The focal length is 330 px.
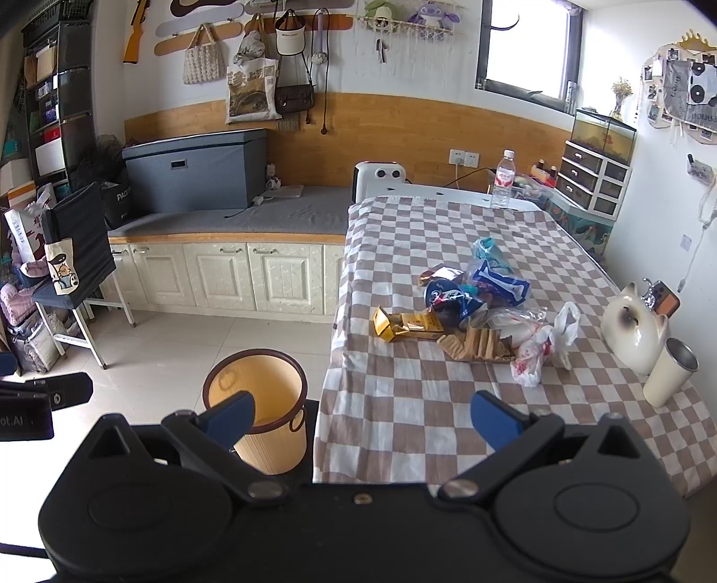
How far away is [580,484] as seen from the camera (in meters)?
0.050

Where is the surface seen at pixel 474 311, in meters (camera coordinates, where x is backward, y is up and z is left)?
(-0.491, -0.001, -0.165)

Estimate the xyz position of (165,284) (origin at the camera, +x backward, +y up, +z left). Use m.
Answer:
(-1.511, 0.142, 1.047)

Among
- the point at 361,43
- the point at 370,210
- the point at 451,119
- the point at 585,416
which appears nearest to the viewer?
the point at 585,416

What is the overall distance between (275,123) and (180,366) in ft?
4.335

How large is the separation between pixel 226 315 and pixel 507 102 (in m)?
1.908

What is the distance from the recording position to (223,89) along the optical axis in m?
1.404

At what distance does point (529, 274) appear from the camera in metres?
0.708

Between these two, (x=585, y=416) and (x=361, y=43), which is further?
(x=361, y=43)

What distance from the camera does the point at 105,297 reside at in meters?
1.538

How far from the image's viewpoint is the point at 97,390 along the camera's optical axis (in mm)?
1161

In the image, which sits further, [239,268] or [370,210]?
[239,268]

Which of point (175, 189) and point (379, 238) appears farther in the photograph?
point (175, 189)

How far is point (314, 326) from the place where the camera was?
163.8 cm

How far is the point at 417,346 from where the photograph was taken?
498 millimetres

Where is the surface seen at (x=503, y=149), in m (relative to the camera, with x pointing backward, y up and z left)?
(-1.604, 0.907, -0.768)

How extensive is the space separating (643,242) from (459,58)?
4.204 feet

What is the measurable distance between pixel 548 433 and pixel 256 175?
1.720 meters

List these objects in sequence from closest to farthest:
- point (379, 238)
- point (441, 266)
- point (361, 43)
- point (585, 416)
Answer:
1. point (585, 416)
2. point (441, 266)
3. point (379, 238)
4. point (361, 43)

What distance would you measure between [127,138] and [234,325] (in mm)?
1443

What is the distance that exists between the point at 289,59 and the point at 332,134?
49.5 centimetres

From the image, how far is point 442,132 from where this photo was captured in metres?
1.572

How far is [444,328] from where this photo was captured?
515 millimetres
